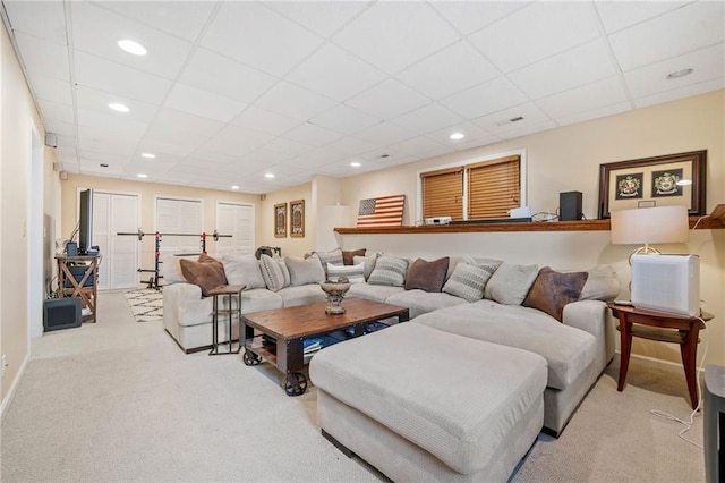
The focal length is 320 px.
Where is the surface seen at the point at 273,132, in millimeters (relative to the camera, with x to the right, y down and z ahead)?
(-1069, -1314, 3865)

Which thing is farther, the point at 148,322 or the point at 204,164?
the point at 204,164

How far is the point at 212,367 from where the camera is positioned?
9.18 feet

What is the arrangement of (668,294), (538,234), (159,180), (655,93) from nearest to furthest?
1. (668,294)
2. (655,93)
3. (538,234)
4. (159,180)

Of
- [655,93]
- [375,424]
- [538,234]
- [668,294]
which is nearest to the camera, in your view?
[375,424]

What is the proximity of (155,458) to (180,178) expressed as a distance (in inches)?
256

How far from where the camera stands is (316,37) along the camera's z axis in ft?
6.77

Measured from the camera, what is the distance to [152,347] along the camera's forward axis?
130 inches

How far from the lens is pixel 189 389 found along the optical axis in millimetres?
2385

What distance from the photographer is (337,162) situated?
5.36 metres

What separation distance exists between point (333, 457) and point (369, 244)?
433 centimetres

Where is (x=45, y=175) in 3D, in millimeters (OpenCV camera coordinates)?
(-4277, -895, 4344)

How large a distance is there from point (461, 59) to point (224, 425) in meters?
2.89

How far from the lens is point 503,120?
347cm

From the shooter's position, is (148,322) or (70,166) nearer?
(148,322)

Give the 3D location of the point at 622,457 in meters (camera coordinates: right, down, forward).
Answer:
(1.36, 1.13, 1.69)

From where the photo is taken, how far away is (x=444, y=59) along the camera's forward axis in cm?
231

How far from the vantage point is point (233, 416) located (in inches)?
80.0

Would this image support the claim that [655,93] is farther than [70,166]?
No

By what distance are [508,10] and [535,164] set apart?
2439 mm

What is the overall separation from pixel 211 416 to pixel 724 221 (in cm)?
411

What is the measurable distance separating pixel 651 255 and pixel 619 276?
769 millimetres

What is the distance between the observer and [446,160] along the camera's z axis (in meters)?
4.80
